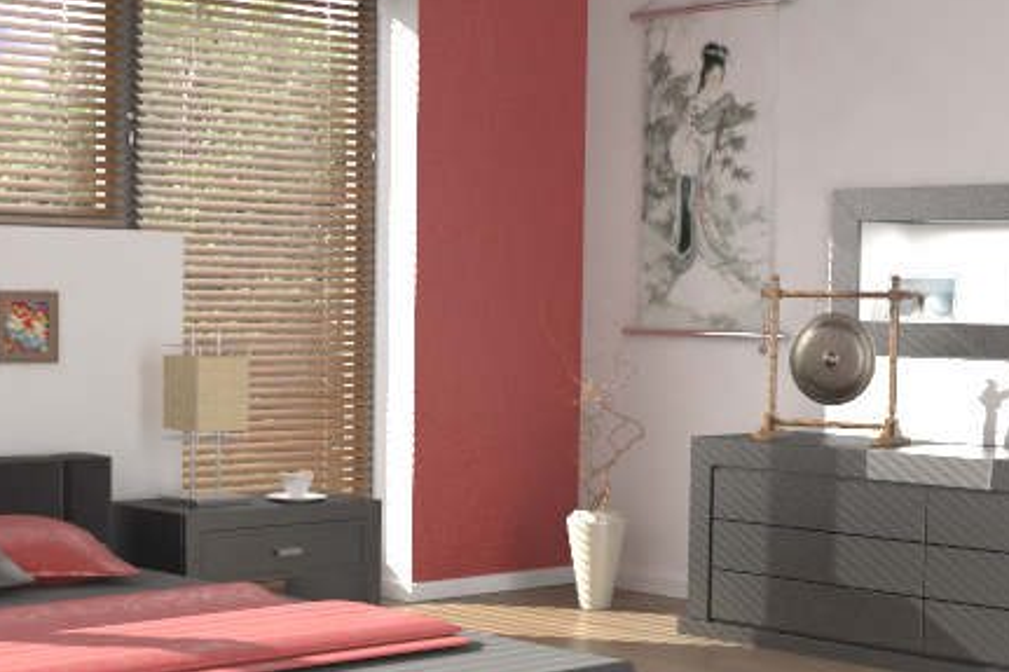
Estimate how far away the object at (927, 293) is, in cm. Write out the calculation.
Edges: (900, 284), (956, 284)
Physical span ~ 17.4 cm
Apparent span = 956 - 900 = 56 px
Focal length ~ 2080 px
Distance from the camera = focal length * physical span / apparent span = 2080 * 17.4 / 56 = 646.3 cm
